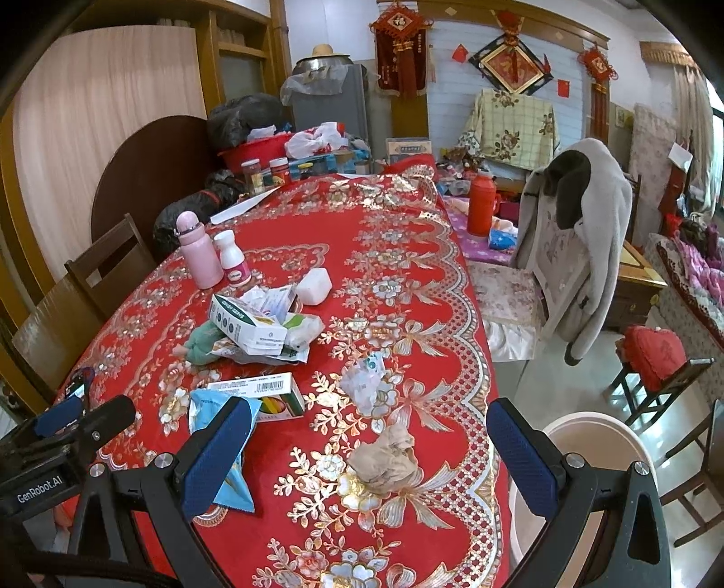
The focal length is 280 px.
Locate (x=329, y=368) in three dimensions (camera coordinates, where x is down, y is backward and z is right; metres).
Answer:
(0.058, -0.341, -0.043)

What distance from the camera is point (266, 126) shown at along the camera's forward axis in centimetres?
112.4

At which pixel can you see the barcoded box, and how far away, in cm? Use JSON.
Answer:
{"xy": [260, 394], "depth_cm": 25.8}

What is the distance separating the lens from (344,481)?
234 millimetres

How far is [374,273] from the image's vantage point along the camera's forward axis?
0.492m

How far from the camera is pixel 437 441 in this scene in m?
0.256

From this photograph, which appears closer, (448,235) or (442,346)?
(442,346)

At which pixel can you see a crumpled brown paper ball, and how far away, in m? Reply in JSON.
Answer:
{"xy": [385, 457], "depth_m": 0.215}

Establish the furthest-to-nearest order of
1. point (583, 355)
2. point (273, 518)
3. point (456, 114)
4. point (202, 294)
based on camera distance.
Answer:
1. point (456, 114)
2. point (583, 355)
3. point (202, 294)
4. point (273, 518)

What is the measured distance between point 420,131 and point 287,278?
2.479 meters

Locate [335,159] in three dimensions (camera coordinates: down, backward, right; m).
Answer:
(-0.665, -1.010, -0.117)

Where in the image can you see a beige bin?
(588, 452)

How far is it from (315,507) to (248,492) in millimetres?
64

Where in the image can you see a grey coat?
(606, 219)

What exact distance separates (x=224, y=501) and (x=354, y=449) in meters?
0.145

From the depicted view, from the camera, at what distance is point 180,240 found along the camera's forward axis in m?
0.443

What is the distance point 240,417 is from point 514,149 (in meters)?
2.970

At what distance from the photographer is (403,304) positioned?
0.422 metres

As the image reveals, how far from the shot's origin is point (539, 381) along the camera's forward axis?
43.17 inches

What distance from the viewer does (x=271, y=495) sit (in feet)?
0.734

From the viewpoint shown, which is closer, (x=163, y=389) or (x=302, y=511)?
(x=302, y=511)

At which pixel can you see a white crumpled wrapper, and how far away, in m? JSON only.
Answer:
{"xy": [364, 378], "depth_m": 0.289}
